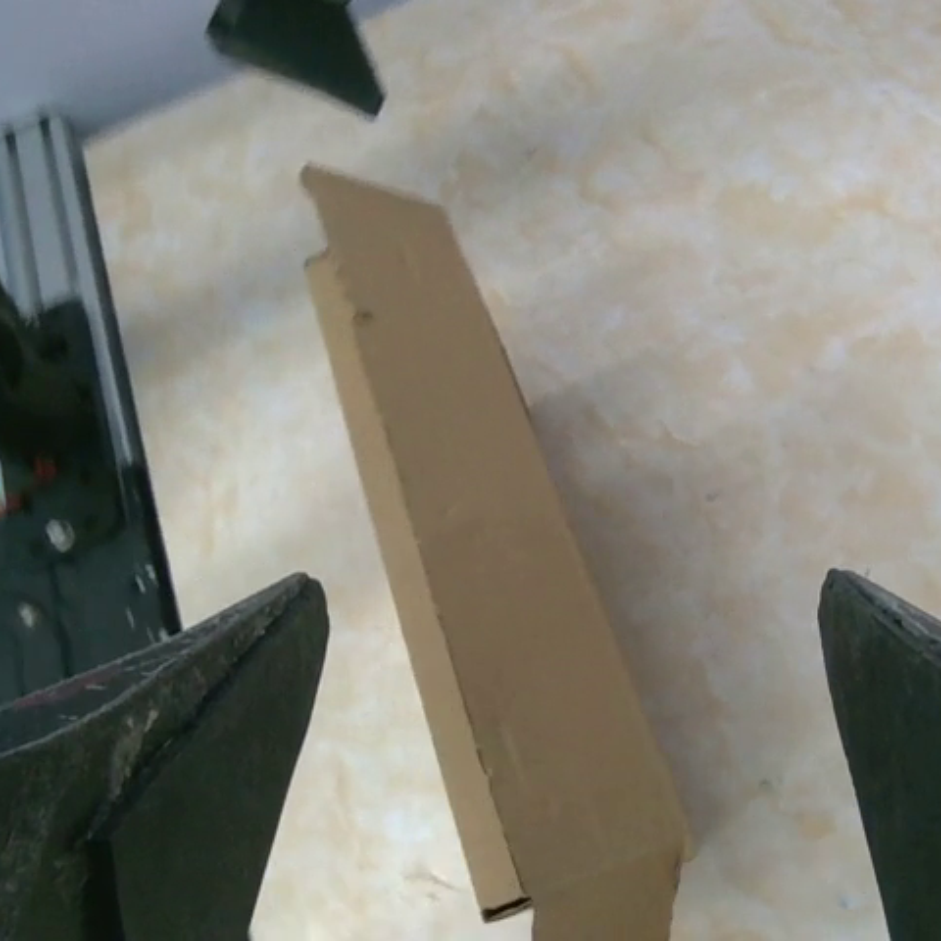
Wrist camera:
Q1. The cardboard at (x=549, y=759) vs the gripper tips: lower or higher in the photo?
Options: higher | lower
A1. lower

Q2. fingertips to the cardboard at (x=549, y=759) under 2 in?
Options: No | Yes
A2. No

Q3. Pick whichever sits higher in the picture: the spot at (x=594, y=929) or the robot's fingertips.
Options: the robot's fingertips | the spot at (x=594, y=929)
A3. the robot's fingertips

